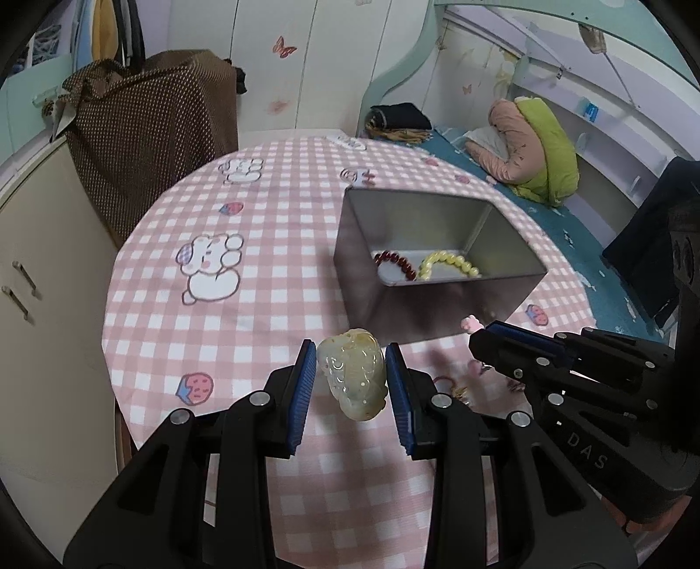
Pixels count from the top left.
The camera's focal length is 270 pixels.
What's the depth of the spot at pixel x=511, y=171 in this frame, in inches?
45.0 in
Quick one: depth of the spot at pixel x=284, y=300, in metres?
0.193 m
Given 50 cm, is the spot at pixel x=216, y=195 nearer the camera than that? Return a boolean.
True
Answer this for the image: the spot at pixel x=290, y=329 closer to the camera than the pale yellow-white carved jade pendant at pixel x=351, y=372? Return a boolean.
False
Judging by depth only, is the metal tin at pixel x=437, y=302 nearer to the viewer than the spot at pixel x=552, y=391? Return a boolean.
False
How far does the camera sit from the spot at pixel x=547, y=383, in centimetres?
8.3 cm
